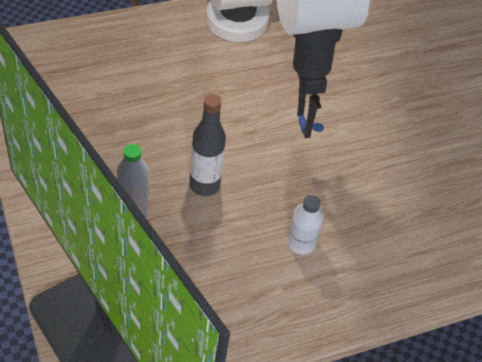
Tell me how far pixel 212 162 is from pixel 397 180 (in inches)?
15.41

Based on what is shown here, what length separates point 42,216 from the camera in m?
1.378

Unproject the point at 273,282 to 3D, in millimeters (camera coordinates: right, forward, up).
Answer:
(58, 1462, -179)

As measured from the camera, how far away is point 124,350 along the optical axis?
134.4 centimetres

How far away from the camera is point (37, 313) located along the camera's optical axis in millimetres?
1370

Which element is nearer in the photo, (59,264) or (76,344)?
(76,344)

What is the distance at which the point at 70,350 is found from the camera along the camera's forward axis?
4.379 ft

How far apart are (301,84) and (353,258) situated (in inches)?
13.21

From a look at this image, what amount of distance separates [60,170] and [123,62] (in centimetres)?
66.6

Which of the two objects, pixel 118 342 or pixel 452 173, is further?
pixel 452 173

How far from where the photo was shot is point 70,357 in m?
1.327

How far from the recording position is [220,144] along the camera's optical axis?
1.462 metres

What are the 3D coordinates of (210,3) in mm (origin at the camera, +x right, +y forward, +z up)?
(-69, 1861, 400)

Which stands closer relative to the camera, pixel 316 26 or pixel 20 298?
pixel 316 26

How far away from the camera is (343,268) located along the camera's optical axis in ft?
4.902

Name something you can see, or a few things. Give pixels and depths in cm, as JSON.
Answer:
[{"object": "monitor", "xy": [98, 241], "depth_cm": 113.4}]

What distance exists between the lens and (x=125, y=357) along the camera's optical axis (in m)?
1.336

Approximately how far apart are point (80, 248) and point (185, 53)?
68.7 cm
